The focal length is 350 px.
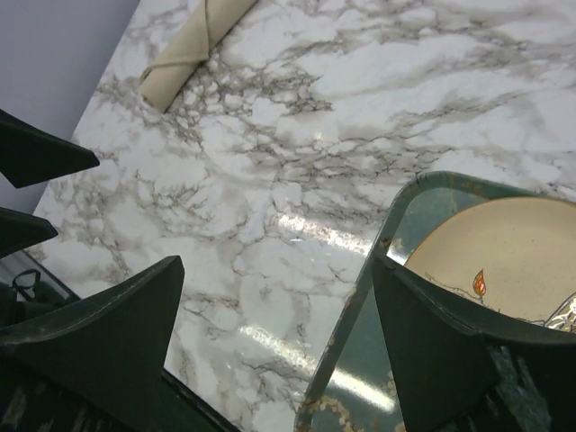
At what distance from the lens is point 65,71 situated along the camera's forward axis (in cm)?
69.8

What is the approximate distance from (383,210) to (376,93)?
0.477 ft

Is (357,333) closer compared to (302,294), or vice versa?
(357,333)

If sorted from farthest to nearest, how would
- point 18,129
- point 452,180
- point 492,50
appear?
point 492,50
point 452,180
point 18,129

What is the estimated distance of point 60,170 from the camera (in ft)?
0.93

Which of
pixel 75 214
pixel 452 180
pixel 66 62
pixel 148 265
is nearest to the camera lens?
pixel 452 180

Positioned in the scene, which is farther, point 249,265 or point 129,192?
point 129,192

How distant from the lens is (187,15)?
64.1 centimetres

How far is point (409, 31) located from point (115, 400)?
0.46m

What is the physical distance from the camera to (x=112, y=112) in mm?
661

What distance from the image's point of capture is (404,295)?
0.358 feet

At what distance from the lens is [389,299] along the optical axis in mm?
127

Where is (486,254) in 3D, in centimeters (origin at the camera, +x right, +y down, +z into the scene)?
(16.6, 3.1, 29.7)

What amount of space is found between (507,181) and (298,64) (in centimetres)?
30.4

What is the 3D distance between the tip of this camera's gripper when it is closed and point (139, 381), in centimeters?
6.6

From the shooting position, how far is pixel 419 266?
310 millimetres

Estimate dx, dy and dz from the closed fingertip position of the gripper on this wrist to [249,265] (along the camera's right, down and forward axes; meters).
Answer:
(-0.043, 0.037, 0.276)

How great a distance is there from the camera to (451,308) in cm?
8.9

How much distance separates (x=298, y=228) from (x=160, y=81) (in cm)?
34.3

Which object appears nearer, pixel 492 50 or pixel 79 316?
pixel 79 316

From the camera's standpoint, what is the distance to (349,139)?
412mm

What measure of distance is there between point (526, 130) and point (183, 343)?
44.2 cm

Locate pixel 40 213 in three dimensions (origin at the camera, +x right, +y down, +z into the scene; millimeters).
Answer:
(-487, -8, 680)

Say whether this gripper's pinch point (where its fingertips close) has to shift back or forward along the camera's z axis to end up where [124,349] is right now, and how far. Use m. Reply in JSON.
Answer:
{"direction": "back", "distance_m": 0.051}

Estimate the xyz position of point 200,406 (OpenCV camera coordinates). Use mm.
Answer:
(-103, 216, 402)

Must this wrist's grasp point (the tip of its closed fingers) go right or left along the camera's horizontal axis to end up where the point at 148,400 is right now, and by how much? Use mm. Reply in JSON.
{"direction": "left", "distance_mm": 40}

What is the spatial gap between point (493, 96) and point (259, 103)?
0.947 ft
